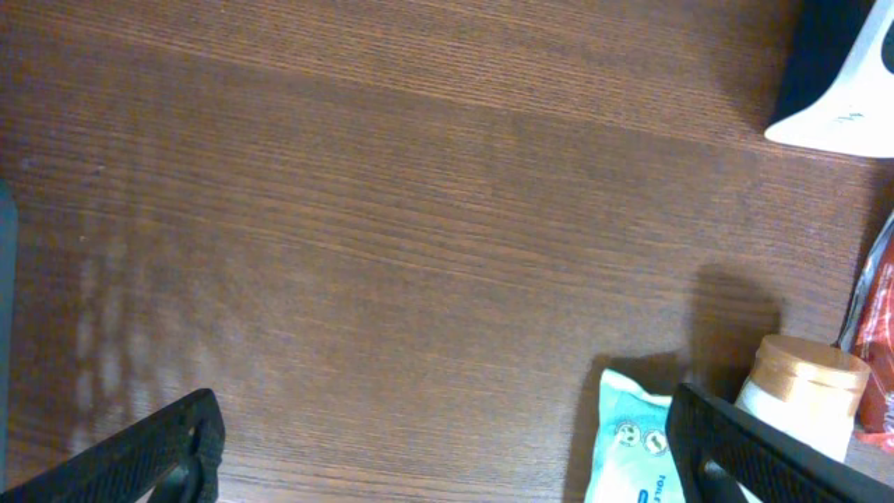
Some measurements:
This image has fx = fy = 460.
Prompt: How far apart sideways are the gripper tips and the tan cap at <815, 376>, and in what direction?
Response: 19.6 cm to the right

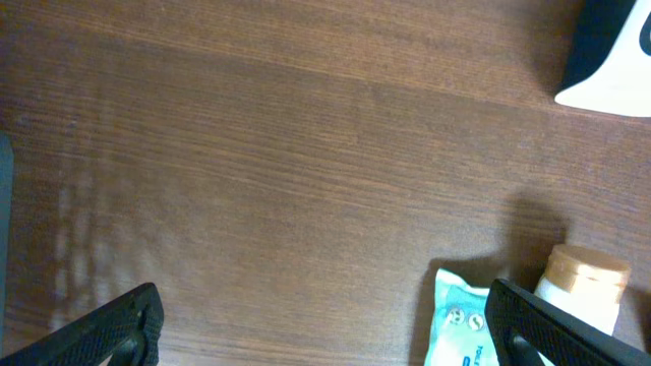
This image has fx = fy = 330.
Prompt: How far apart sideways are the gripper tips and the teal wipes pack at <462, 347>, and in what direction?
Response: 11.0 cm to the right

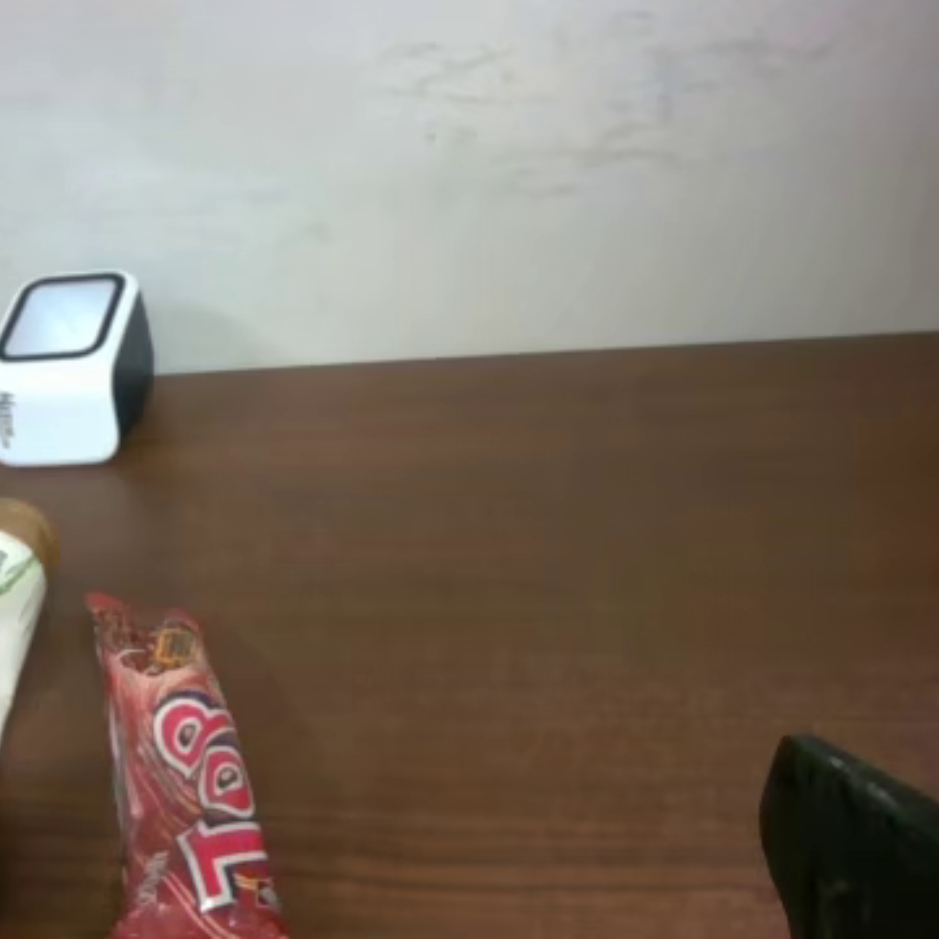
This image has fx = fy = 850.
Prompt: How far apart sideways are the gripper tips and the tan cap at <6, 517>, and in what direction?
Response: 15.3 cm to the left

